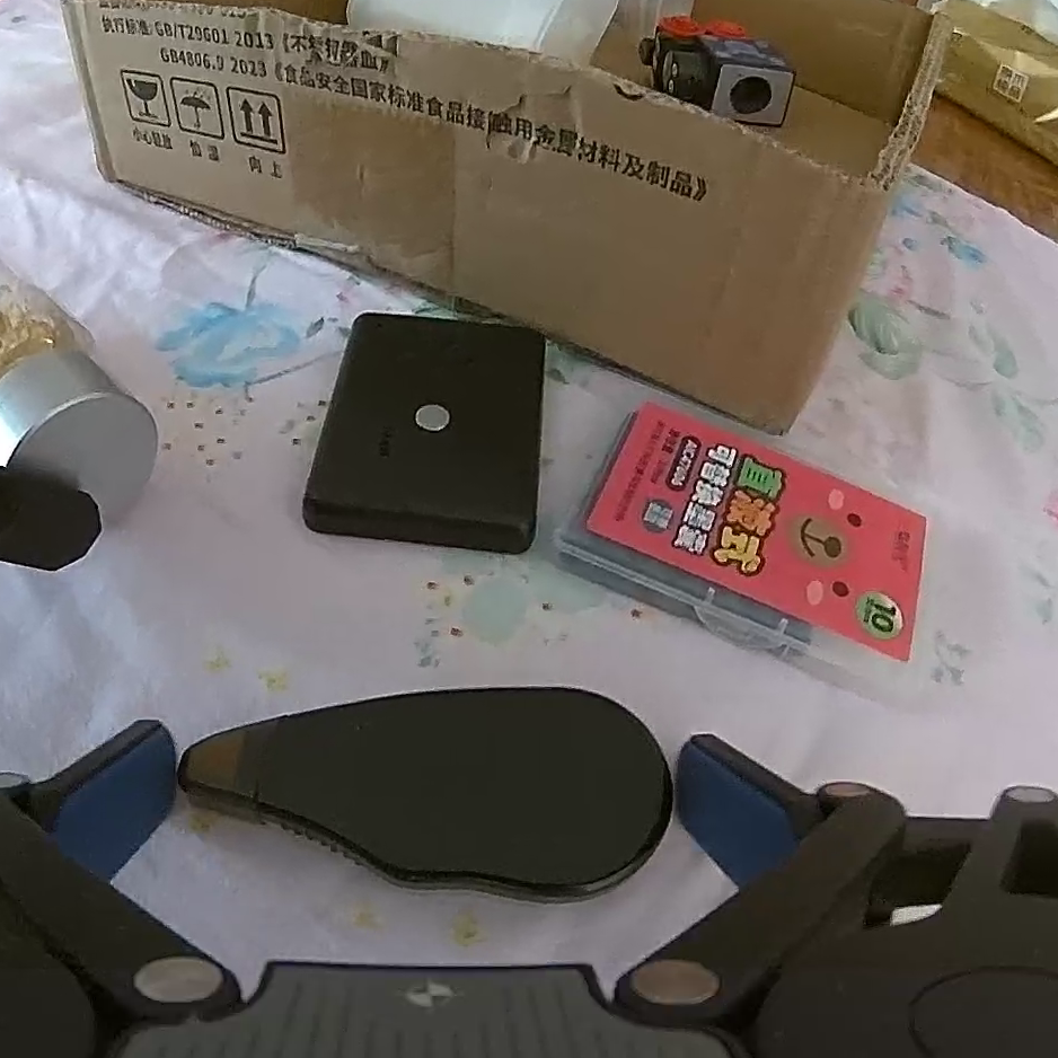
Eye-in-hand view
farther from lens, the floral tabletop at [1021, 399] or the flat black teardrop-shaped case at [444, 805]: the floral tabletop
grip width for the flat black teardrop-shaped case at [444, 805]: 3.3 cm
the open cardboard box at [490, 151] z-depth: 18.0 cm
